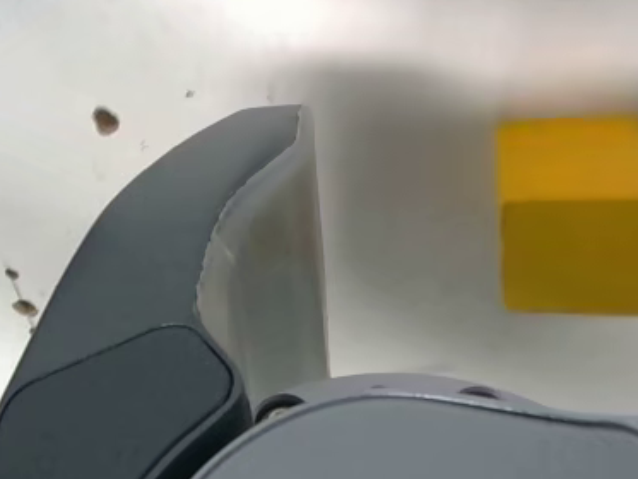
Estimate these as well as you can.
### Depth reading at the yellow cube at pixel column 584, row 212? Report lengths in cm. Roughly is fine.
16 cm

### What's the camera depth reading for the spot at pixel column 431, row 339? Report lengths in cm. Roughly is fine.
26 cm

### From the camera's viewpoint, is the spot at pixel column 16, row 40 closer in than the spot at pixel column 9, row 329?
Yes

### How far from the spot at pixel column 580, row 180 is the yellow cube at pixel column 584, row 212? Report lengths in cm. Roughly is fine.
1 cm

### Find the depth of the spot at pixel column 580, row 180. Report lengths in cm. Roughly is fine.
17 cm

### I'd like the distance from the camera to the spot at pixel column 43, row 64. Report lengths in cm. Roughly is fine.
21 cm

